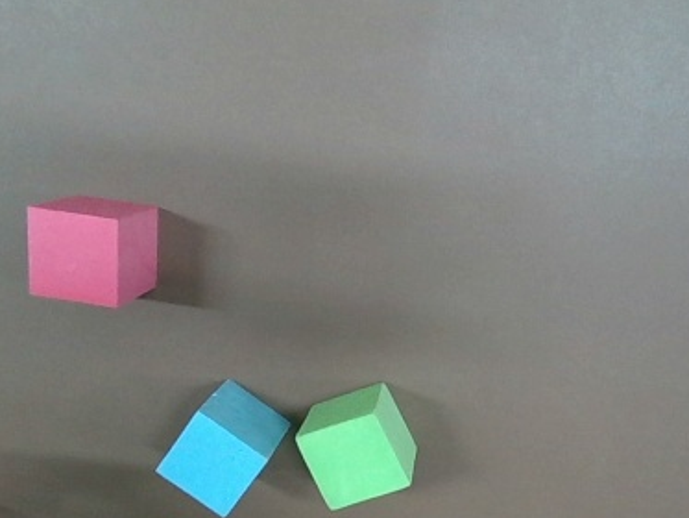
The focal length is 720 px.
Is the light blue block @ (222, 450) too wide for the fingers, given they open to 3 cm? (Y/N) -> Y
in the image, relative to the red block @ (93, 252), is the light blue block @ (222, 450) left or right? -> right
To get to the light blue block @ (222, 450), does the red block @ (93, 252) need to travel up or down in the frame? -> down
